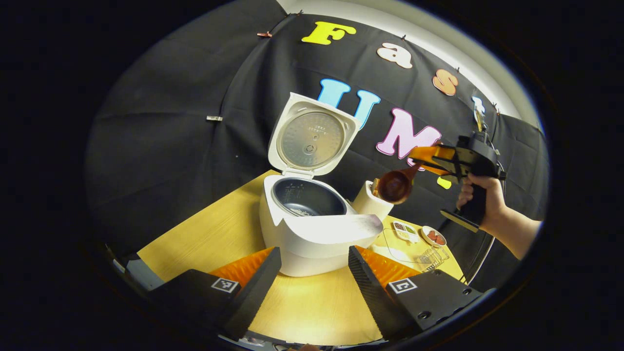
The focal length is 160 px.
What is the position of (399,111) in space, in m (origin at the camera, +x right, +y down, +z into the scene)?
(0.457, -0.401, 0.654)

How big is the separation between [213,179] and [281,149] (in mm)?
682

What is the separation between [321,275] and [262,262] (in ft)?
0.958

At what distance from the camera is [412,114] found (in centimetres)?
64.4

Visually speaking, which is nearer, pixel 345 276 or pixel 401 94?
pixel 345 276

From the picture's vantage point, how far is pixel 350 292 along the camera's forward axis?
277 millimetres

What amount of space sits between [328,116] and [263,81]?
60.0cm

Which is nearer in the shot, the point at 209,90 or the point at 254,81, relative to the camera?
the point at 209,90

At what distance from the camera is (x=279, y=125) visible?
0.359m

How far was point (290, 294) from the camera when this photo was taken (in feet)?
0.804

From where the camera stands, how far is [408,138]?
0.698m

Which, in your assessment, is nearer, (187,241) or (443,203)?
(187,241)

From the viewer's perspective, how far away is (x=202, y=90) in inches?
19.44

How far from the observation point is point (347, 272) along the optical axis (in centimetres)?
34.5

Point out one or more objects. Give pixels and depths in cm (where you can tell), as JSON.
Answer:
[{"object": "cream chopstick holder", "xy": [370, 202], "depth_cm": 52.8}, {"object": "dark pot", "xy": [307, 197], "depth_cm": 49.4}, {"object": "wooden spoon", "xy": [394, 185]}, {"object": "white rice cooker", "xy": [317, 234], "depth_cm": 22.7}, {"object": "table", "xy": [210, 234], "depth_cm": 32.1}]

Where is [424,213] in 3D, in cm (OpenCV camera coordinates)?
(74.2, 26.3, 81.0)

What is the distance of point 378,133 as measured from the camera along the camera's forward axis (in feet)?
2.367

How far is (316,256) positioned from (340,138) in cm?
36.3
